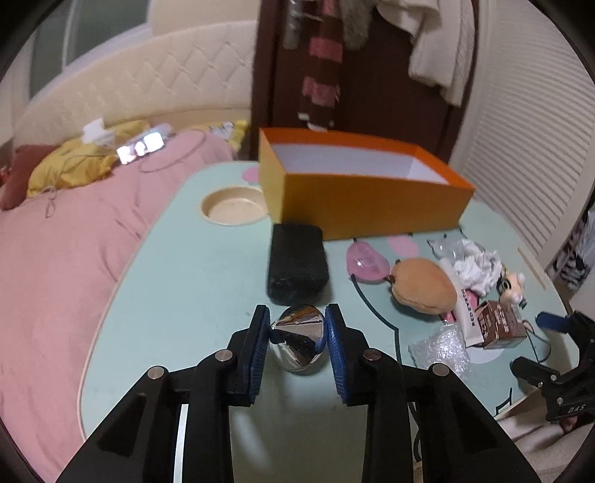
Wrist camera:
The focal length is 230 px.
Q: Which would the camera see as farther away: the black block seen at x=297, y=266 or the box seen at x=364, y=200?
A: It would be the box.
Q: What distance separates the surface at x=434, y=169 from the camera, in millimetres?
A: It's about 269 mm away.
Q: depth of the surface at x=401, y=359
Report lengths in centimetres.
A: 12.7 cm from the camera.
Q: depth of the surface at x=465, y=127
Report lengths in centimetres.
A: Close to 62.3 cm.
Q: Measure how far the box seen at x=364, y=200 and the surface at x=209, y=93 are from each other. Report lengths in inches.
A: Estimated: 30.1 in.
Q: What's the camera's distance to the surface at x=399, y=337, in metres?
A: The surface at x=399, y=337 sits about 0.140 m away.
